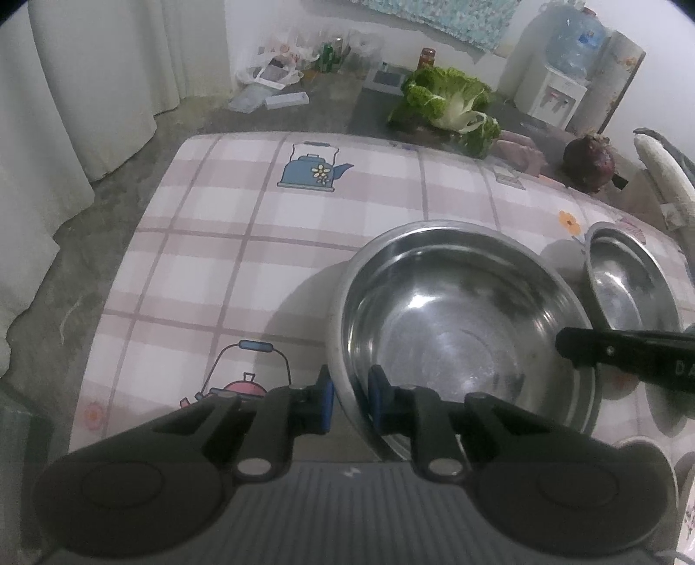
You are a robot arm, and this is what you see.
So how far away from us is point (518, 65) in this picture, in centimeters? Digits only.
128.0
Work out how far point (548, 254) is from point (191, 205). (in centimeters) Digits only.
33.5
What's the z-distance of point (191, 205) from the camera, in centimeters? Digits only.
25.4
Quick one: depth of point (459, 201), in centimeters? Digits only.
28.8
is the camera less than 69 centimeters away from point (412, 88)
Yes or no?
Yes.
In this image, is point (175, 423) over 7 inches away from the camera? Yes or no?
No.
